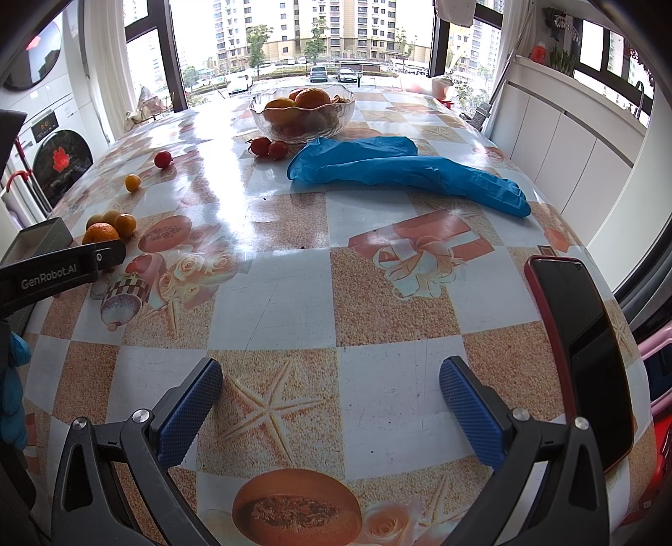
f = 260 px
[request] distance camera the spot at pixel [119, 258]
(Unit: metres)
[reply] 0.142 metres
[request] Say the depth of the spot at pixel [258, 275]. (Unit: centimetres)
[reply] 14.6 centimetres
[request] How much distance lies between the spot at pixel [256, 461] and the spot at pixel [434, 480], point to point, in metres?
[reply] 0.077 metres
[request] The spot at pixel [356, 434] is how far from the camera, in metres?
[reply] 0.096 metres
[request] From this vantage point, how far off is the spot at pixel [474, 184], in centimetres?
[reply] 18.3 centimetres
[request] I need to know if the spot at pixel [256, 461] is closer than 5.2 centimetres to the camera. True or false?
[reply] False
